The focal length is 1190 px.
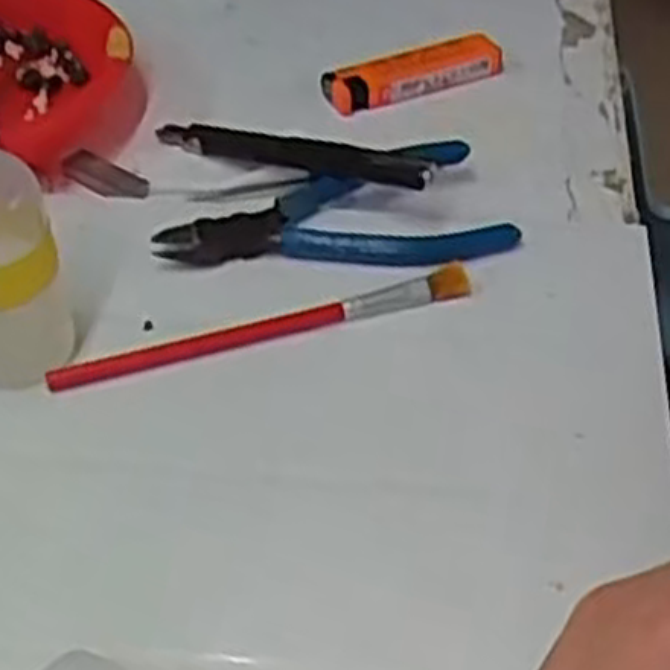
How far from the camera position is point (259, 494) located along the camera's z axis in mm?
350

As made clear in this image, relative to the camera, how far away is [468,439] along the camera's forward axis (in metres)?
0.360

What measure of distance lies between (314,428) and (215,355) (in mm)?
44

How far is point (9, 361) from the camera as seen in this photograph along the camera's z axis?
1.264 feet

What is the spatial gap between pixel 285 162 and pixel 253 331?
9.4cm

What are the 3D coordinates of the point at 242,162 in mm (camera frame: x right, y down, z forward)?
(-36, -68, 471)

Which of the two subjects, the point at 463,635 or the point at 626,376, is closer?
the point at 463,635

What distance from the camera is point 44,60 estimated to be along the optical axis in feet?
1.736

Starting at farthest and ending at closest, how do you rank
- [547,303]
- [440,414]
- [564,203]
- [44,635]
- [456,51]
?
1. [456,51]
2. [564,203]
3. [547,303]
4. [440,414]
5. [44,635]

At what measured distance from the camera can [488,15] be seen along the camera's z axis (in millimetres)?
557

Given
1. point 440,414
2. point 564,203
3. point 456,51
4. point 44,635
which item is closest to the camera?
point 44,635

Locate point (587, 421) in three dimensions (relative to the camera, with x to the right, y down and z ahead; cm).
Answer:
(7.7, 2.6, 36.2)

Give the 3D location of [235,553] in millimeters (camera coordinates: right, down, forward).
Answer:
(-28, 61, 333)

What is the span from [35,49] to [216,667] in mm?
337

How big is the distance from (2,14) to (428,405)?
30.6 cm

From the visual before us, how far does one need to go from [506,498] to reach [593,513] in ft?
0.082

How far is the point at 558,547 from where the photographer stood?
33.0 cm

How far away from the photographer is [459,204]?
1.515 feet

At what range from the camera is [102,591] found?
324 mm

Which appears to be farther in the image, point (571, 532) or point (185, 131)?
point (185, 131)

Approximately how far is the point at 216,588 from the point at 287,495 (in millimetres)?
38

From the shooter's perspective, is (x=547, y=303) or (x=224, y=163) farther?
(x=224, y=163)

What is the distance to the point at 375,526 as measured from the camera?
1.118 feet
